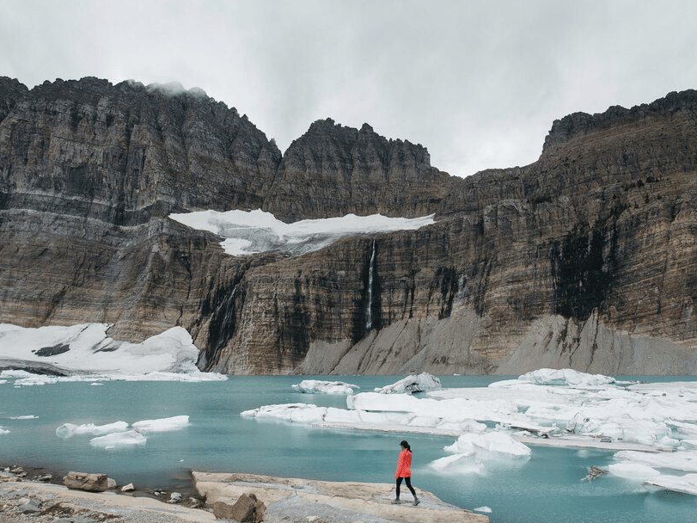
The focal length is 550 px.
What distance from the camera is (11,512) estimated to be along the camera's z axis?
497 inches

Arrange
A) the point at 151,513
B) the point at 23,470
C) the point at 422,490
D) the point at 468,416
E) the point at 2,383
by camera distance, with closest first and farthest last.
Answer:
the point at 151,513 < the point at 422,490 < the point at 23,470 < the point at 468,416 < the point at 2,383

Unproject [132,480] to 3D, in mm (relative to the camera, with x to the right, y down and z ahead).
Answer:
(-6879, 7007, 17982)

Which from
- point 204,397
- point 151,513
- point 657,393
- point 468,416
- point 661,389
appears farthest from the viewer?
point 204,397

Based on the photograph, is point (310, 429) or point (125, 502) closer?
point (125, 502)

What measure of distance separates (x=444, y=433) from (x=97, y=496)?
57.0ft

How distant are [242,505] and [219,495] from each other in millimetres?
3282

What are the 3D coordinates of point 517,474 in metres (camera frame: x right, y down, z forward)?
(5.74, 7.20, 18.27)

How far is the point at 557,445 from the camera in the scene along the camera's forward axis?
23492 mm

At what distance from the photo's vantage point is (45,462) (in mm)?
20639

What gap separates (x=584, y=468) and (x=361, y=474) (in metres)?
7.94

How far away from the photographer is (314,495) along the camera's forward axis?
47.8 feet

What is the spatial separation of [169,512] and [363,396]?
2584cm

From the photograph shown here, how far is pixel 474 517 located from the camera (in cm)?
1237

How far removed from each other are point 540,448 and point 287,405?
1852 centimetres

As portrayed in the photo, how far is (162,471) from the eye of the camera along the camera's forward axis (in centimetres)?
1936

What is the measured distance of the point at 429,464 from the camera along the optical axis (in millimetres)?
19960

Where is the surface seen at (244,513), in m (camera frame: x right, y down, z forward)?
(-2.28, 5.54, 12.24)

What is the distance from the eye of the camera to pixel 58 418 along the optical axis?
116 feet

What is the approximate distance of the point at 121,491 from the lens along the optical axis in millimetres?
16017

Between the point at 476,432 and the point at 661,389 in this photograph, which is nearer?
the point at 476,432

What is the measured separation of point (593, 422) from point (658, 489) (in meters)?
10.6

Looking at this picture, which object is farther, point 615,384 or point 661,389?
point 615,384
